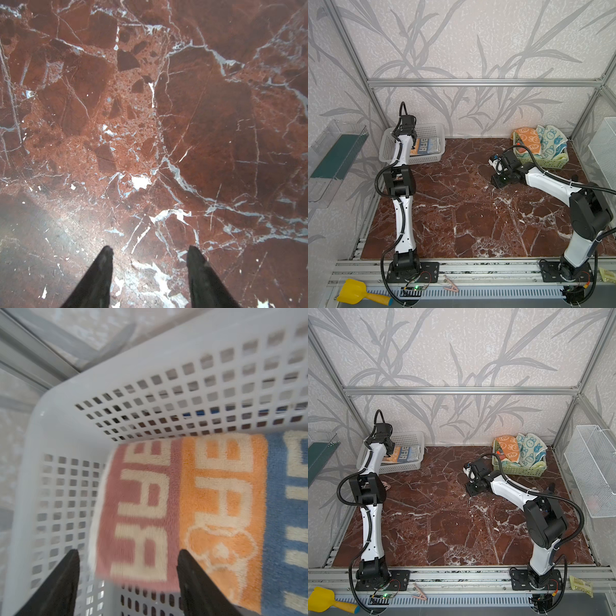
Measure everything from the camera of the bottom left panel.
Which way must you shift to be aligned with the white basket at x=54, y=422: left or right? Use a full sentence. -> Relative to my fingers, the white basket at x=54, y=422 is on my left.
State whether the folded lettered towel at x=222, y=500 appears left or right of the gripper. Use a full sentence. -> To center on the folded lettered towel at x=222, y=500, the arm must translate right.
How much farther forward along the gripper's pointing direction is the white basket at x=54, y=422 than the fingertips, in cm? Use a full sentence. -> The axial distance from the jaws to the white basket at x=54, y=422 is 10.3 centimeters.
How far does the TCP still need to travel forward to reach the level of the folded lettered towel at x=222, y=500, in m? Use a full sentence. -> The axial distance from the jaws to the folded lettered towel at x=222, y=500 is 0.050 meters.
